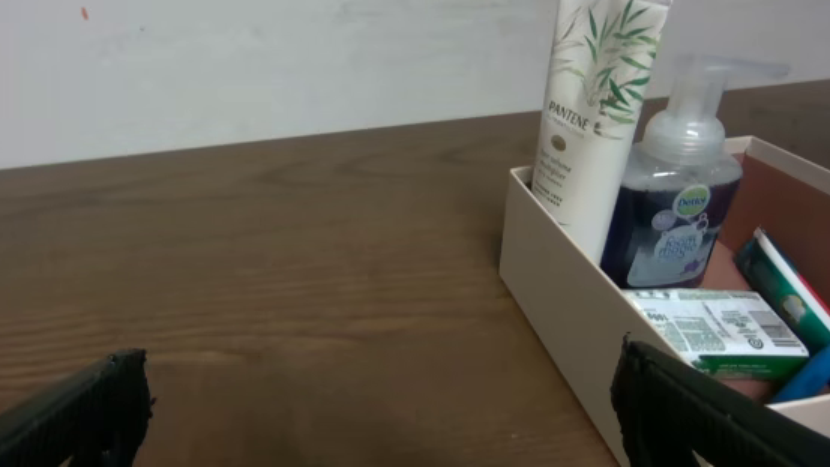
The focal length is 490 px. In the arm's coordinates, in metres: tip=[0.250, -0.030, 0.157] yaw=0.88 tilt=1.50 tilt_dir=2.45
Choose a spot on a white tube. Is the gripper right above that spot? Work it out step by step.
White tube: pixel (613, 11)
Spot straight below the gripper: below the image
Offset right in the image ≈ 0.119 m
Offset up in the image ≈ 0.183 m
Image right, in the arm's axes = (cos(yaw), sin(yaw)) = (cos(0.88), sin(0.88)) = (0.637, 0.771)
Image up, in the arm's axes = (-sin(yaw), cos(yaw)) = (-0.771, 0.637)
Move = offset right · image right + offset up · image up = 0.119 · (0.637, 0.771) + 0.183 · (-0.771, 0.637) = (-0.065, 0.208) m
Goal = tip + move = (0.250, -0.030) + (-0.065, 0.208) = (0.185, 0.178) m
Length of the move = √((-0.065)² + 0.208²) = 0.218 m
Lined up (within 0.02 m)? 0.218 ≥ 0.02, so no
